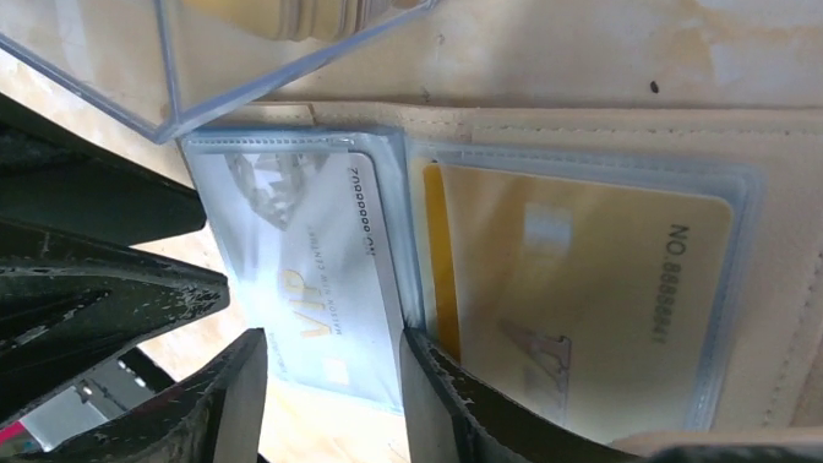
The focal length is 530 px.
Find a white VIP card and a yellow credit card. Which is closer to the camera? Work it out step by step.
White VIP card: pixel (292, 202), depth ≈ 14.2 cm
Yellow credit card: pixel (573, 272), depth ≈ 10.9 cm
Compare the depths: 10.9 < 14.2
Closer to the camera: yellow credit card
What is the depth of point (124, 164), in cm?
15.1
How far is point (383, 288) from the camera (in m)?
0.142
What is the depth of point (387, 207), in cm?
12.7
